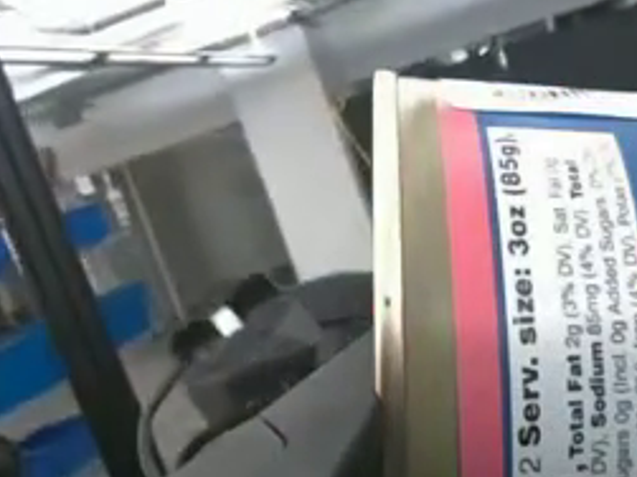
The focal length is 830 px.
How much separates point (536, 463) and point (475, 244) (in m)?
0.023

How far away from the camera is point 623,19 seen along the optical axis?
4.392 m

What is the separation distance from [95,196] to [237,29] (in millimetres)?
1321

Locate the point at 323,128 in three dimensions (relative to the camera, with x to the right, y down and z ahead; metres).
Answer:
(0.054, -0.702, 5.328)

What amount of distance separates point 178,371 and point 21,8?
16.578 feet

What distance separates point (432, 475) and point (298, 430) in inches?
0.61

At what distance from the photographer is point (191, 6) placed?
17.189ft

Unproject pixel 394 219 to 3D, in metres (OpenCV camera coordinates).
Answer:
(0.008, -0.002, 0.087)

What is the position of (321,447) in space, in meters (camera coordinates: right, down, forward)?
(0.001, 0.017, 0.070)

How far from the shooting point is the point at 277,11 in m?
5.296

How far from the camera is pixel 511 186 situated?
0.286ft

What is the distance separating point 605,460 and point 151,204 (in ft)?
17.645

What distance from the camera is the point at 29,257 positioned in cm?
77.0

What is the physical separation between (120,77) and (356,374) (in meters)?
5.548

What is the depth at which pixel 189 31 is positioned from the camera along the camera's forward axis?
5.299 meters

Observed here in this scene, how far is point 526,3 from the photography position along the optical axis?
4.750 meters

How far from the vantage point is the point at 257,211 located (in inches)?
210.75

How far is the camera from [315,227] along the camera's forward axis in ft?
17.674
